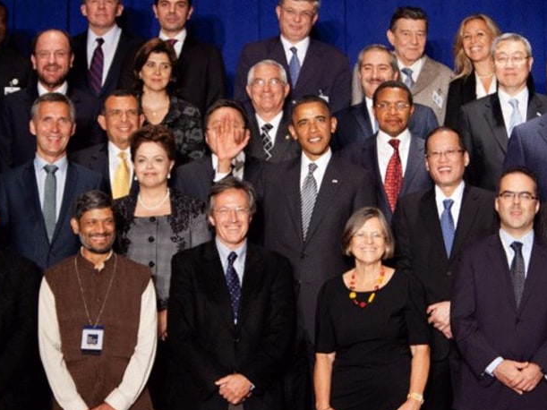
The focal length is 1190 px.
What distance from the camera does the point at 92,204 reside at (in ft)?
17.2

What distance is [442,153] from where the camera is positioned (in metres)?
5.59

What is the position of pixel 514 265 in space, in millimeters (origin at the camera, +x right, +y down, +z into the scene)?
(1066, 267, 5250)

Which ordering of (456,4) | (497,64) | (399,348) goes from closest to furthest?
(399,348)
(497,64)
(456,4)

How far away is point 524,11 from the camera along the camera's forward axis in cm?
835

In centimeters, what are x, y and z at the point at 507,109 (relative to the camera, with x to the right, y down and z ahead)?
(125, -51, 633)

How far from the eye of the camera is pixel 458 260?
213 inches

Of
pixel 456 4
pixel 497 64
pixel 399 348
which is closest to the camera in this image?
pixel 399 348

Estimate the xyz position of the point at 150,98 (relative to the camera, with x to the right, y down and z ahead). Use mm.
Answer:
(-670, -585, 6506)

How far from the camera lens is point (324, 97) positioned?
22.9ft

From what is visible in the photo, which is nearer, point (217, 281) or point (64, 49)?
point (217, 281)

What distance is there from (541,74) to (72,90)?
343 cm

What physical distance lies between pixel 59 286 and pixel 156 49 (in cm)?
179

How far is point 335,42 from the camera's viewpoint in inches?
331

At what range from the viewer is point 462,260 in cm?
528

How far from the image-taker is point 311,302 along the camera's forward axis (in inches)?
221

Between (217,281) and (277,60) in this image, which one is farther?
(277,60)

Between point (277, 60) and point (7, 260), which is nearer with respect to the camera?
point (7, 260)

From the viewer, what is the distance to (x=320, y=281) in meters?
5.62

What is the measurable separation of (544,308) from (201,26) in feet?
13.4

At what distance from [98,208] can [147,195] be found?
0.39m

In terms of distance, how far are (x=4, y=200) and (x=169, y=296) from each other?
1.07 m

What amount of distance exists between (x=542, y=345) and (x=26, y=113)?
3.08 meters
